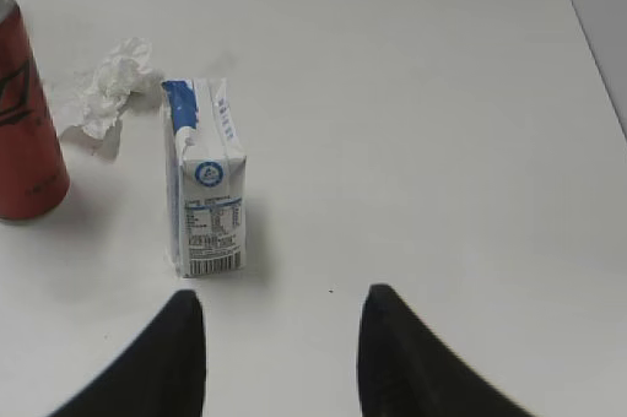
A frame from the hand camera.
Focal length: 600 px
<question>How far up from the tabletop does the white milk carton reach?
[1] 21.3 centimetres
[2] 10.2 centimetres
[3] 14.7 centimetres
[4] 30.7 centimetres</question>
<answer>2</answer>
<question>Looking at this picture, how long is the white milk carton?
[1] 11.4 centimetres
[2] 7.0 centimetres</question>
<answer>1</answer>
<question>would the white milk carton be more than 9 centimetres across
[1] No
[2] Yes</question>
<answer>1</answer>
